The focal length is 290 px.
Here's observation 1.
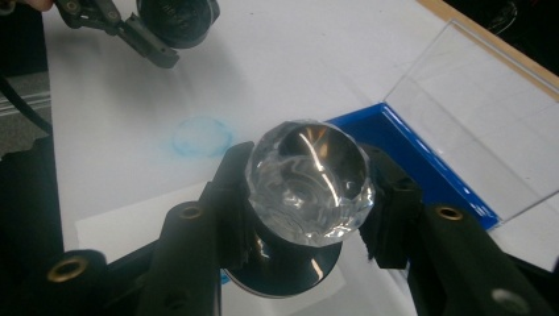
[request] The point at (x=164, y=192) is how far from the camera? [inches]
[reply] 8.0 inches
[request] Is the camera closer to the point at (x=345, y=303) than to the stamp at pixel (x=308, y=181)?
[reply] no
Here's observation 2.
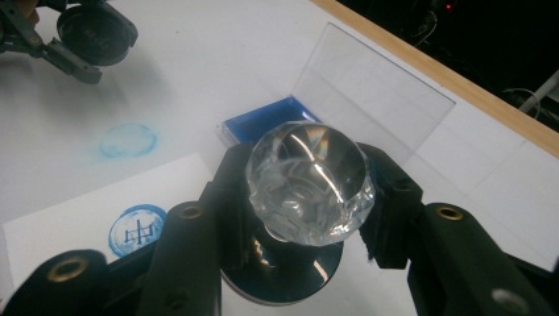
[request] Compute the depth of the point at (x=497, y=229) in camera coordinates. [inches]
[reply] 9.9 inches
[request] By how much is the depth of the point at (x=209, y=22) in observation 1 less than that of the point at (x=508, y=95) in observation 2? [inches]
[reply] 49.1 inches
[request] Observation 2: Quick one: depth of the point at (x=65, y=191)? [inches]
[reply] 8.8 inches
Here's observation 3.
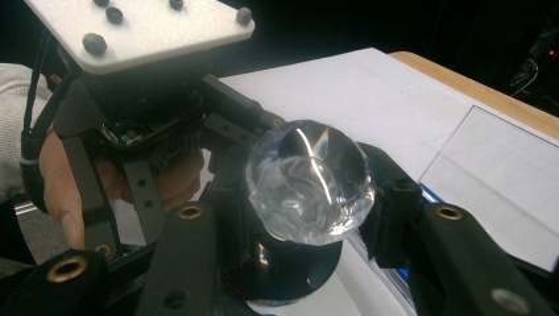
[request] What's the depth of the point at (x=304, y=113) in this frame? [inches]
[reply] 15.5 inches
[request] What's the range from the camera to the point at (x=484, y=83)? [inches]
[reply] 53.1 inches
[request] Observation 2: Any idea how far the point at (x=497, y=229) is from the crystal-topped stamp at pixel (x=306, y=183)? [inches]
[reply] 10.2 inches
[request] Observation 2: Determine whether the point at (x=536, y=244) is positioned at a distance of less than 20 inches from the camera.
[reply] yes
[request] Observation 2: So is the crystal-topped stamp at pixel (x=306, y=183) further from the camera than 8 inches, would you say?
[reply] no
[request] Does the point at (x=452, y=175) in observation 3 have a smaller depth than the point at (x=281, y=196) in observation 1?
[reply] no
